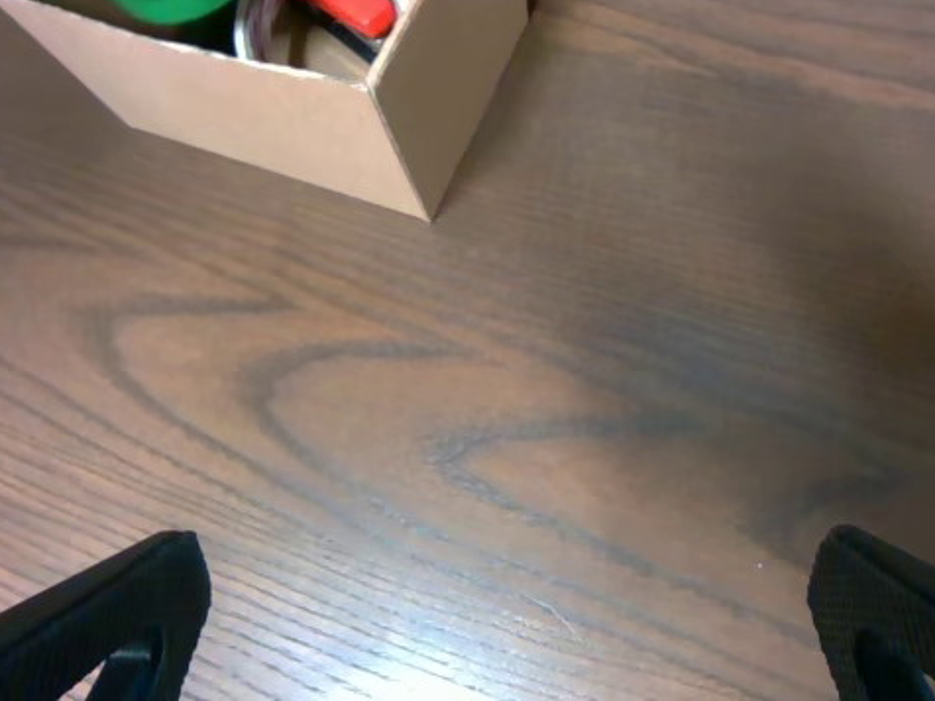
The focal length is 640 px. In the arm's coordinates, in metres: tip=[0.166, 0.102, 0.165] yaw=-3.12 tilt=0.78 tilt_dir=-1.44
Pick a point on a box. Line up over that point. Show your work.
Box: pixel (368, 138)
Spot straight below the gripper: (553, 575)
Gap right in the image ~ -0.069 m
Gap up in the image ~ 0.167 m
Image right, in the arm's axes = (cos(yaw), sin(yaw)) = (cos(-3.12), sin(-3.12)) = (-1.000, -0.022)
Image up, in the arm's axes = (-sin(yaw), cos(yaw)) = (0.022, -1.000)
Move = gap right * image right + gap up * image up = -0.069 * (-1.000, -0.022) + 0.167 * (0.022, -1.000) = (0.073, -0.165) m
Goal = tip + move = (0.166, 0.102) + (0.073, -0.165) = (0.239, -0.063) m
Distance to move = sqrt(0.073**2 + (-0.165)**2) = 0.180 m
Already lined up (within 0.02 m)? 0.180 >= 0.02, so no
